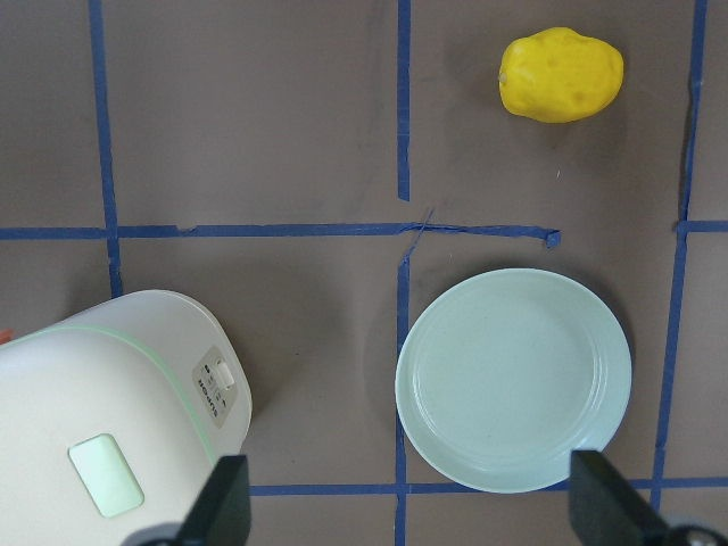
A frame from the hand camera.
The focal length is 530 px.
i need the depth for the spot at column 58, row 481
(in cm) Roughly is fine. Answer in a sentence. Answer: In camera coordinates, the spot at column 58, row 481 has a depth of 28cm.
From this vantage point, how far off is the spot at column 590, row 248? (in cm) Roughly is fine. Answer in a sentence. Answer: From the lens, the spot at column 590, row 248 is about 45cm away.
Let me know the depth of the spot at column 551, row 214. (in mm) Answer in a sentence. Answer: Looking through the camera, the spot at column 551, row 214 is about 442mm away.
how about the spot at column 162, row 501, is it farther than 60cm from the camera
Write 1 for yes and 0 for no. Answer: 0
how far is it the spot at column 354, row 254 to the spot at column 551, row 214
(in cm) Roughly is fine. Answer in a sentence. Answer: The Euclidean distance from the spot at column 354, row 254 to the spot at column 551, row 214 measures 17cm.
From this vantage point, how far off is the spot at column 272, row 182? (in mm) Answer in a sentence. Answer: The estimated depth of the spot at column 272, row 182 from the camera is 435mm.
